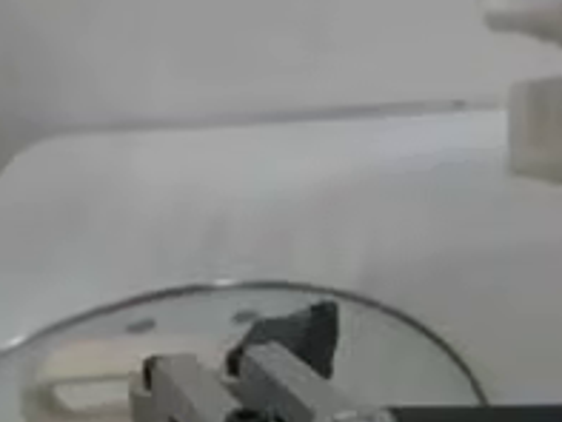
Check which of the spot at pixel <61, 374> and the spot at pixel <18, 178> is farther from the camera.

The spot at pixel <18, 178>.

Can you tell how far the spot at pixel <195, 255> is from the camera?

59.4 cm.

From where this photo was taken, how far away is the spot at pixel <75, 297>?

57.5 cm.

